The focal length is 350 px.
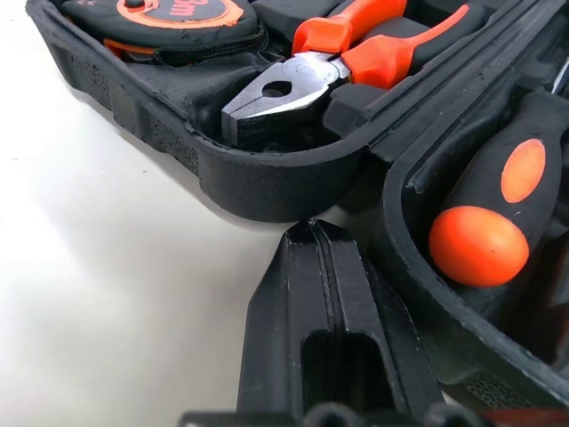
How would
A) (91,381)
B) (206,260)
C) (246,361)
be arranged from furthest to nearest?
(206,260)
(91,381)
(246,361)

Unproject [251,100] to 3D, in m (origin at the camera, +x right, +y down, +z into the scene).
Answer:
(-0.009, -0.030, 0.092)

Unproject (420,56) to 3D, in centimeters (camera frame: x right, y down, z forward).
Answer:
(4.5, -5.2, 11.4)

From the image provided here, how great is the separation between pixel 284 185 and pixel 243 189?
1.1cm

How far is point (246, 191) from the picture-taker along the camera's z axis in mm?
85

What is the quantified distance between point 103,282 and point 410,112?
90mm

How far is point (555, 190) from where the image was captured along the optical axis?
85 mm

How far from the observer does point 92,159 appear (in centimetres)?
11.4

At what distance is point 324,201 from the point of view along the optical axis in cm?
9.1

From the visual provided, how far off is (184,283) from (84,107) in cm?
8.0

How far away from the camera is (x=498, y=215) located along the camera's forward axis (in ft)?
0.25

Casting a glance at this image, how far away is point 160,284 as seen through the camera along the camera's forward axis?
0.09 metres

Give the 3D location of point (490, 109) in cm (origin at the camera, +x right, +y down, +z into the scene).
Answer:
(6.1, -3.1, 10.3)

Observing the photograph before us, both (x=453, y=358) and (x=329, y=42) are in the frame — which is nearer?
(x=453, y=358)

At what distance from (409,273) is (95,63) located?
3.89 inches

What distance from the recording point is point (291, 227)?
89mm

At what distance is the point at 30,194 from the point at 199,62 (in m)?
0.07

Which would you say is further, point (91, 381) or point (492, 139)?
point (492, 139)

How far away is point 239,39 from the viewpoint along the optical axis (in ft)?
0.39

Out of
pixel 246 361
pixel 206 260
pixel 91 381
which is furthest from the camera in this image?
pixel 206 260

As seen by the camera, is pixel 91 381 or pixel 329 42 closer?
pixel 91 381

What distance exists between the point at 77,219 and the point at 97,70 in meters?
0.04

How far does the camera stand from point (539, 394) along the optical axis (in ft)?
0.18
